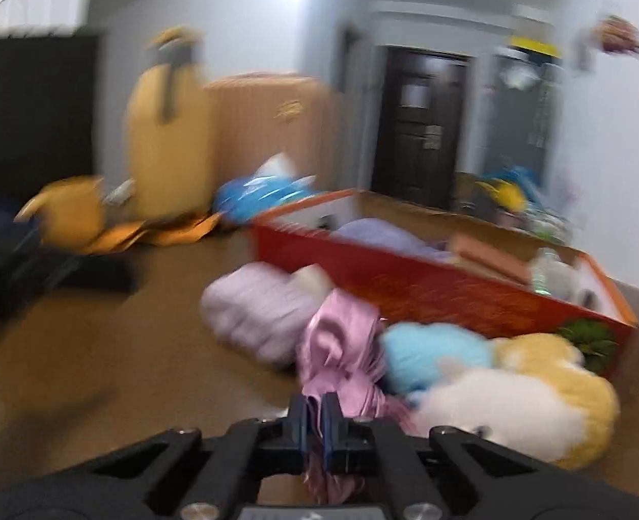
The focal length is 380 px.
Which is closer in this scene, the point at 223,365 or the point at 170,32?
the point at 223,365

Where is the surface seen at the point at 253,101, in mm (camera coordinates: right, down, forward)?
(-111, -277, 610)

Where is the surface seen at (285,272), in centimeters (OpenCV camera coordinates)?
(-2.9, 1.1, 32.6)

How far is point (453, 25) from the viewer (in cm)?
387.9

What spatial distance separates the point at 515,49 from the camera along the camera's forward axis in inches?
99.09

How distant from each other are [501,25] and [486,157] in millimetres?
2356

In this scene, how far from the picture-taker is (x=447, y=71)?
4149 millimetres

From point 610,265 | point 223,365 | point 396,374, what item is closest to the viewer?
point 396,374

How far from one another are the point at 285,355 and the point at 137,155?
1.497ft

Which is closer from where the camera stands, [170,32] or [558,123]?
[170,32]

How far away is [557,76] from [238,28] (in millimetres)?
2573

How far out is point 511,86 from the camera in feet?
8.249

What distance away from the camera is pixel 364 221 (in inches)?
18.78

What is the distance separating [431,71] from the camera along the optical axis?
4.225 metres

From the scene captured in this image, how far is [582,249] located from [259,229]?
1773mm

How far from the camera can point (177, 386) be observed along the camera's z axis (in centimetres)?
21.4

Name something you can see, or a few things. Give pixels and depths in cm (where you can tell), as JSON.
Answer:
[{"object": "pink satin bow", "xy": [343, 353]}, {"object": "plush toy", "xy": [506, 394], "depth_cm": 15.6}, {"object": "black bag", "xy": [22, 108], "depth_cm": 37.7}]

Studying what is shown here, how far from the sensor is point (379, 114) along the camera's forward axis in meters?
4.635
